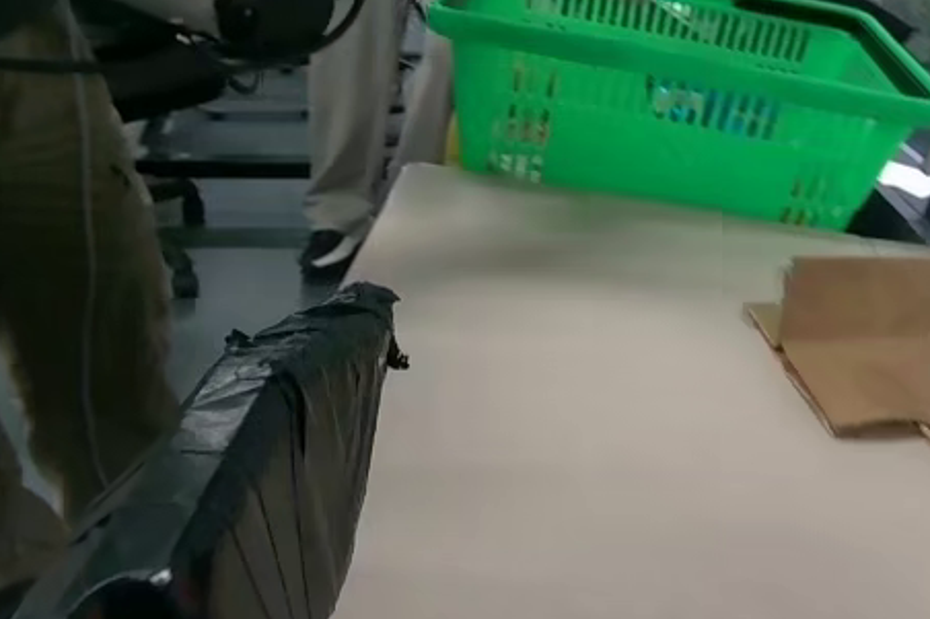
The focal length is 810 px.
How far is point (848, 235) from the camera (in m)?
0.658
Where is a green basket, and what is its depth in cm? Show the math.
Pixel: (729, 99)
Edges: (456, 47), (909, 134)
Apparent size = √((909 - 456)² + (134 - 47)²) = 461 px
True size ≈ 31.7 cm
Distance = focal length · true size / apparent size = 810 · 31.7 / 461 = 55.7 cm
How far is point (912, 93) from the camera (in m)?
0.590
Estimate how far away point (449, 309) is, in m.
0.468
